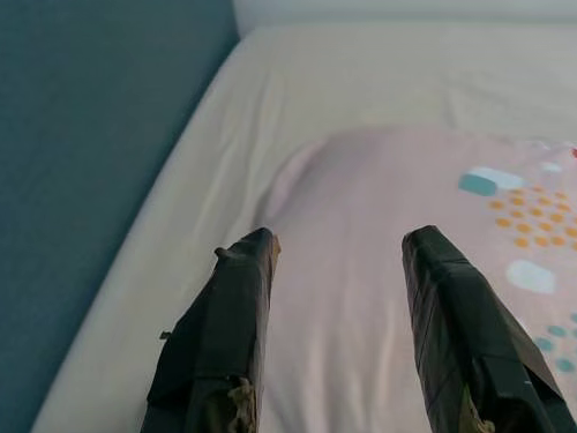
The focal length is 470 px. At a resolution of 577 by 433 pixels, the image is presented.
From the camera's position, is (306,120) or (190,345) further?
(306,120)

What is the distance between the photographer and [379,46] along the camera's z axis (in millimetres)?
766

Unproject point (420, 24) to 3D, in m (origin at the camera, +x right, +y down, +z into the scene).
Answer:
(0.232, -0.336, 0.797)

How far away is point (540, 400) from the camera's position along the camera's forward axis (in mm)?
64

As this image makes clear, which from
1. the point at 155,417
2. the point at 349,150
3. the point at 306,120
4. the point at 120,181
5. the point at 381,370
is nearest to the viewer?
the point at 155,417

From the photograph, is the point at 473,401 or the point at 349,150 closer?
the point at 473,401

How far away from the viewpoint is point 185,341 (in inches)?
2.87

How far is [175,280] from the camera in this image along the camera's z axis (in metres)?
0.491

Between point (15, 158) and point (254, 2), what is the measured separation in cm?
58.6

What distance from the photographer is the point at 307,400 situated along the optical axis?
0.854 feet

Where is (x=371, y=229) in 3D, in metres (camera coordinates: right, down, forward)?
(0.054, 0.008, 0.304)

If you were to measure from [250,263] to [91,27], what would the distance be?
467 millimetres

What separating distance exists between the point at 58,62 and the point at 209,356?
44.1cm

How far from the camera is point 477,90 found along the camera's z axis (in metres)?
0.663

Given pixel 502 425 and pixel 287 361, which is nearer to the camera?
pixel 502 425

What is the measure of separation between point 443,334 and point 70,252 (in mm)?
466

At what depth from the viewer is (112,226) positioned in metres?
0.535

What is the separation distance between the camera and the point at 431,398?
0.086 meters

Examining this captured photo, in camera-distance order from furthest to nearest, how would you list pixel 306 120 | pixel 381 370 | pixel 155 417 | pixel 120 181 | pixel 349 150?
pixel 306 120, pixel 120 181, pixel 349 150, pixel 381 370, pixel 155 417

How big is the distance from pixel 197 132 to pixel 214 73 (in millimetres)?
181

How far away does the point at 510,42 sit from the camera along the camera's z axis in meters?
0.751

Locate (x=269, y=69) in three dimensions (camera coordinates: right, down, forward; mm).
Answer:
(-31, -239, 747)
